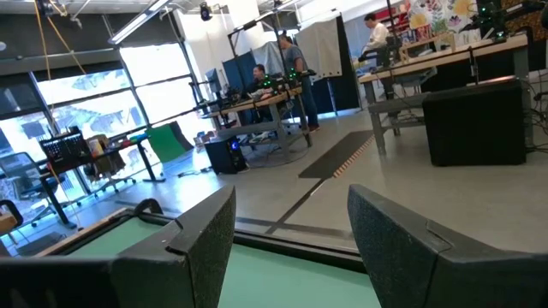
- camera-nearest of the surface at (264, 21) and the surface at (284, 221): The surface at (284, 221)
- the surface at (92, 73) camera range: 4.28 meters
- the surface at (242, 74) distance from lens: 3.84 meters
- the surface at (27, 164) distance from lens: 3.51 meters
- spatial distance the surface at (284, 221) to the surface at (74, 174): 3.35 meters
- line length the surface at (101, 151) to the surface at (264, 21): 2.90 meters
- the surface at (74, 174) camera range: 3.82 meters
